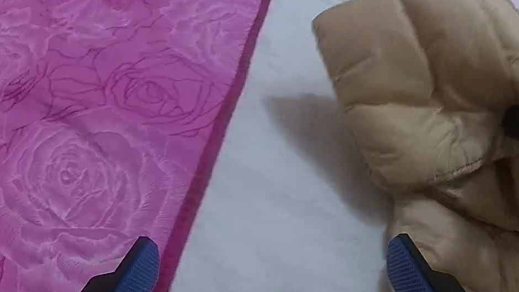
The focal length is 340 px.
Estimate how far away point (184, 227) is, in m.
0.161
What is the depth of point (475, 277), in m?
0.161
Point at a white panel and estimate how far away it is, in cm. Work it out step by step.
Position in the image: (285, 179)
Opposite edges: (209, 180), (386, 234)
Size in the image = sqrt((386 - 209)**2 + (234 - 180)**2) = 185 px
Real size ~ 10.5 cm
Distance = focal length * real size / size in the image = 340 * 10.5 / 185 = 19.3 cm
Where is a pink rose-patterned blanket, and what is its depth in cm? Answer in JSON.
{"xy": [26, 68], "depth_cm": 19.4}
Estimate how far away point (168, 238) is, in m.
0.156
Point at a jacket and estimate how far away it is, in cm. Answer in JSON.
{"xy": [427, 79], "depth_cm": 16.8}
